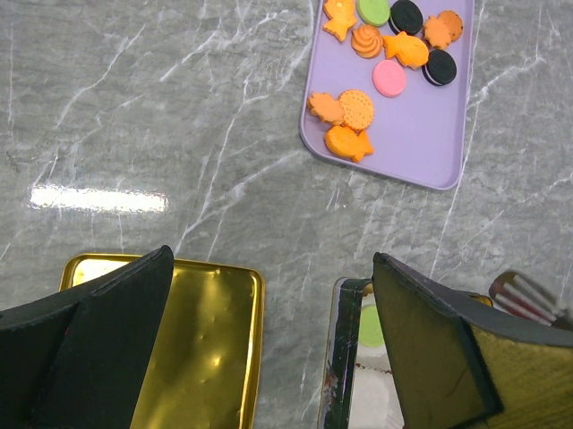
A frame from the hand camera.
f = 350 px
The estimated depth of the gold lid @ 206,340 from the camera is 32.9 cm.
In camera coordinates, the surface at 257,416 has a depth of 34.0 cm.
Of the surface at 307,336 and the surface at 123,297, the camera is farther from the surface at 307,336.
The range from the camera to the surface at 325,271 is 37.9 cm.
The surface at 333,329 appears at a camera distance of 36.1 cm.
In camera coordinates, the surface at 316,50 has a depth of 40.0 cm.
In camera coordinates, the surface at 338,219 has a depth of 39.1 cm.
